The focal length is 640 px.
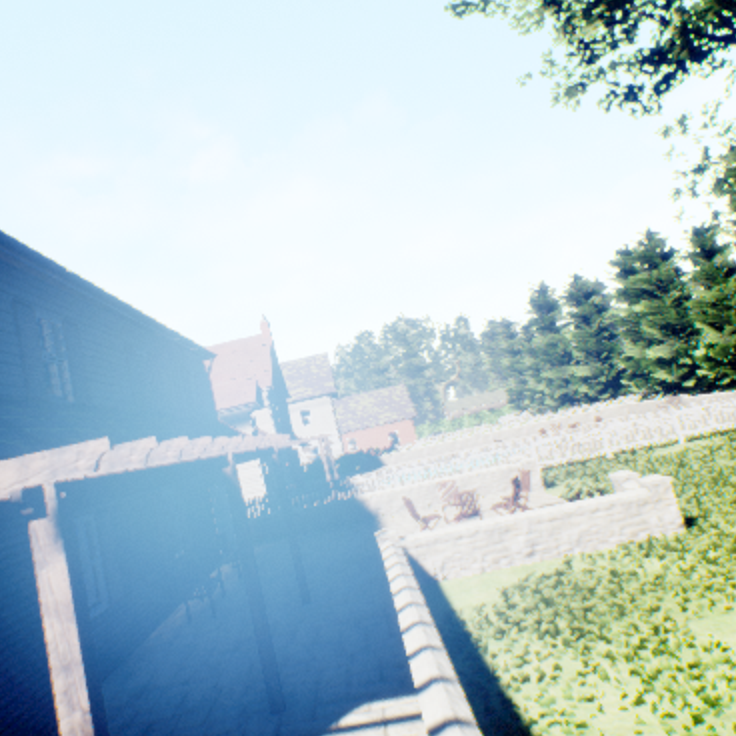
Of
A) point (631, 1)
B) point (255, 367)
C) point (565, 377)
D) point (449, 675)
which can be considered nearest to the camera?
point (449, 675)

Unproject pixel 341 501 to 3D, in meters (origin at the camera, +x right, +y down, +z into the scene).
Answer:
(-1.10, 4.58, 22.41)

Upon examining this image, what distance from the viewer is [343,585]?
13328 mm

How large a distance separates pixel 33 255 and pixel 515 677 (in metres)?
8.90

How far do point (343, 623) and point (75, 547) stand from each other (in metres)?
8.28

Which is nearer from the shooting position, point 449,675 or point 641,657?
point 449,675

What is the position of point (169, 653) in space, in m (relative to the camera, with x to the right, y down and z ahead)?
(-3.44, 4.85, 10.63)

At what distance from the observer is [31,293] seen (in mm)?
9947

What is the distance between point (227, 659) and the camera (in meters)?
9.78

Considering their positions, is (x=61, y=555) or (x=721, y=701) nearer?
(x=61, y=555)

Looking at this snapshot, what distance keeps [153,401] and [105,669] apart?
7172 mm

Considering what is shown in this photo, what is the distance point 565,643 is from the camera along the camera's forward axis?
860cm

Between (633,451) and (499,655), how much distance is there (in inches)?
798

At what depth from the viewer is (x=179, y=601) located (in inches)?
562

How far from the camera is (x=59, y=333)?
1080 centimetres

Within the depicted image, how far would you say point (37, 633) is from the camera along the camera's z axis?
807cm

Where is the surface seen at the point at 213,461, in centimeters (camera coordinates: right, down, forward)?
(-173, 102, 686)

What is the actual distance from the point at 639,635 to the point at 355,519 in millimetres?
14439

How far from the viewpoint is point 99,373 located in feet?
40.3

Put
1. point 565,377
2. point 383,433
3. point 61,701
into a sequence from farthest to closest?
point 383,433
point 565,377
point 61,701

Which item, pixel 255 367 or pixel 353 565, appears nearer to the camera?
pixel 353 565

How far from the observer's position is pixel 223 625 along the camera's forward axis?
1184 centimetres

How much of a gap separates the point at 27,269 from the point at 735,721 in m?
10.7
